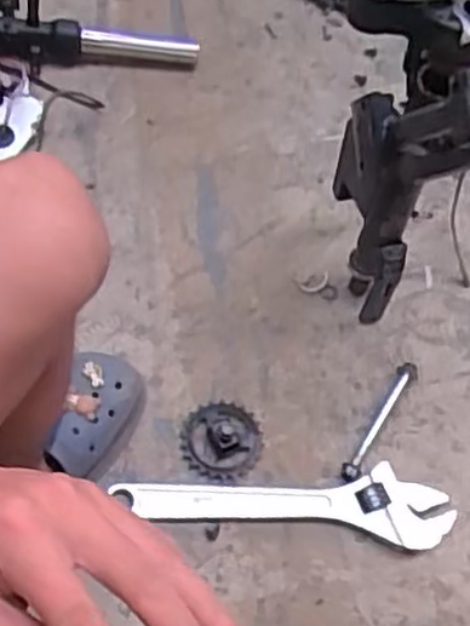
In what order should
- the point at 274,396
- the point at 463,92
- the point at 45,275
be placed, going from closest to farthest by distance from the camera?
the point at 45,275 → the point at 463,92 → the point at 274,396

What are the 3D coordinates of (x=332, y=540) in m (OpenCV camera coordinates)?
(0.102, 0.240, 0.836)

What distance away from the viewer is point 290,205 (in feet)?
3.298

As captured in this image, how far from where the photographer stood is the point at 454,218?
1.022m

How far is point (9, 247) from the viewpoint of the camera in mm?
419

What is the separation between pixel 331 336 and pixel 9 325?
566 millimetres

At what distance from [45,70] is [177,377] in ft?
1.400

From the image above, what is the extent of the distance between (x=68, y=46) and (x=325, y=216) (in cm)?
37.7

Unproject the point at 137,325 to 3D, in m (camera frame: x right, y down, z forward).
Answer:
(-0.111, 0.016, 0.915)

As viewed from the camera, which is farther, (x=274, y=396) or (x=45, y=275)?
(x=274, y=396)

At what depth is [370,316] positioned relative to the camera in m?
0.941

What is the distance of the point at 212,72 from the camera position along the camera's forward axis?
1070 mm

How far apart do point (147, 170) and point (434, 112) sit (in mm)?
509

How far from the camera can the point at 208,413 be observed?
34.29 inches

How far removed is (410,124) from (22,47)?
62.2 cm

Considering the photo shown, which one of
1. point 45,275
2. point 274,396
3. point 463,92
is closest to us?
point 45,275

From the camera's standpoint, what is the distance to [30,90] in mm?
1021

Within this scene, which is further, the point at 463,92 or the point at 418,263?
the point at 418,263

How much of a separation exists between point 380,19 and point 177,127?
0.400m

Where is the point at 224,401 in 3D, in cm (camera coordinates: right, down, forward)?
(-1.2, 9.9, 88.2)

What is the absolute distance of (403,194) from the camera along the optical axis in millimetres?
818

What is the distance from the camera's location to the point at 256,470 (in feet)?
2.802
